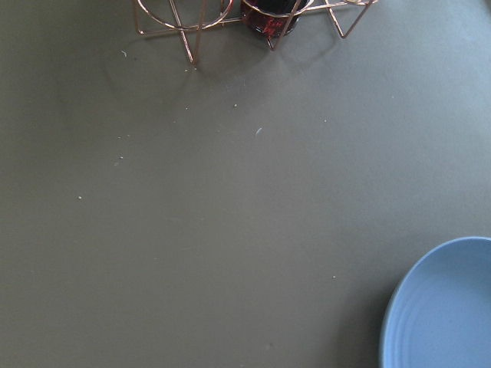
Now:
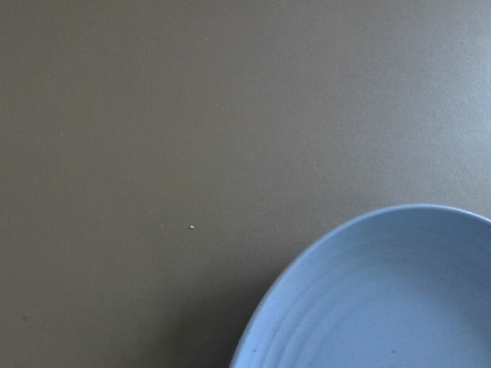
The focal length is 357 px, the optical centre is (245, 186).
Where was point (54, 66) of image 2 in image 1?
[241, 202]
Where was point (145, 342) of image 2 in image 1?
[332, 339]
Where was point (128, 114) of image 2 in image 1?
[286, 219]
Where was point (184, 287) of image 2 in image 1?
[342, 306]
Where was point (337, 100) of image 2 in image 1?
[390, 175]
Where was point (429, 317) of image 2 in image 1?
[470, 291]
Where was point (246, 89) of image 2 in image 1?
[340, 184]
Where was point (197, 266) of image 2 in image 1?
[345, 293]
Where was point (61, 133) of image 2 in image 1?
[258, 240]
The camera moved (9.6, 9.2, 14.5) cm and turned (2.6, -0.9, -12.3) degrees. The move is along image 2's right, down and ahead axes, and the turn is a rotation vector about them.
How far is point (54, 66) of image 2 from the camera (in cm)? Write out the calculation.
Same point in image 1: (241, 202)
Lens distortion: small
Corrected for the turn = (241, 202) rotated by (-2.6, 0.9, 12.3) degrees = (242, 218)
Disparity in x = 242 − 54 = 188 px
Pixels from centre = 242 − 245 = -3 px
Depth = (focal length × move right − pixels from centre × move ahead) ÷ disparity = (357 × 9.6 − (-3) × 14.5) ÷ 188 = (3427.2 − (-43.5)) ÷ 188 = 3470.7 ÷ 188 = 18.5 cm
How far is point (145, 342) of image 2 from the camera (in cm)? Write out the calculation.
Same point in image 1: (332, 339)
Lens distortion: small
Corrected for the turn = (332, 339) rotated by (-2.6, 0.9, 12.3) degrees = (303, 375)
Disparity in x = 303 − 145 = 158 px
Pixels from centre = 303 − 245 = 58 px
Depth = (focal length × move right − pixels from centre × move ahead) ÷ disparity = (357 × 9.6 − 58 × 14.5) ÷ 158 = (3427.2 − 841) ÷ 158 = 2586.2 ÷ 158 = 16.4 cm
